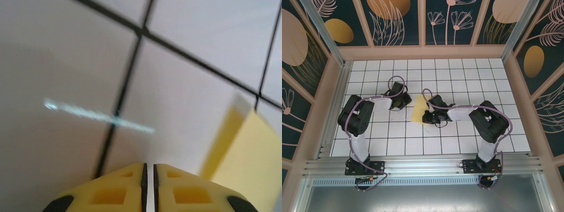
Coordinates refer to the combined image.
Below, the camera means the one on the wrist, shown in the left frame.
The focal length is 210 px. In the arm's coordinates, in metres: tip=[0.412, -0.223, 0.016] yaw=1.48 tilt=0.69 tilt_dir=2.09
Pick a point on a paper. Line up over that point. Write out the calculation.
Paper: pixel (252, 154)
Going straight down, the gripper lands at: (143, 168)
Gap right in the picture ~ 0.091 m
Gap up in the picture ~ -0.012 m (as if seen from straight overhead; perspective puts the point's pixel above the landing spot)
Picture right, in the arm's axes = (cos(yaw), sin(yaw)) = (cos(1.48), sin(1.48)) = (0.091, 0.996)
Picture up, in the arm's axes = (-sin(yaw), cos(yaw)) = (-0.996, 0.091)
Move = gap right * picture right + gap up * picture up = 0.091 * (0.091, 0.996) + (-0.012) * (-0.996, 0.091) = (0.020, 0.090) m
New position = tip + move = (0.412, -0.223) + (0.020, 0.090) = (0.432, -0.133) m
Length of the move = sqrt(0.020**2 + 0.090**2) = 0.092 m
Lined up before moving (within 0.02 m)? 0.092 >= 0.02, so no
